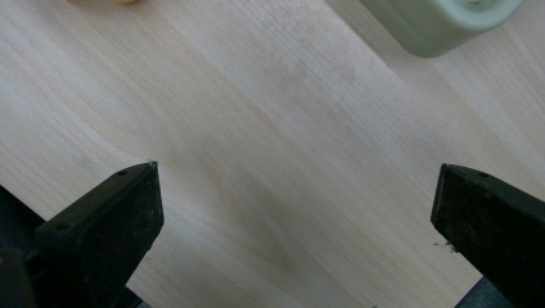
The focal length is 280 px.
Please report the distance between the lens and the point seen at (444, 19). about 113 millimetres
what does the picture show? it shows a pale wood-grain surface with dark gripper fingers at the left and right edges, a pale green rounded object at the top right and a bit of something yellow at the top left.
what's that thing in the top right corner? it's part of a pale green object with rounded corners, but it's cut off so i can't tell exactly what it is.
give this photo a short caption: a robot gripper's view of a mostly empty light wood surface.
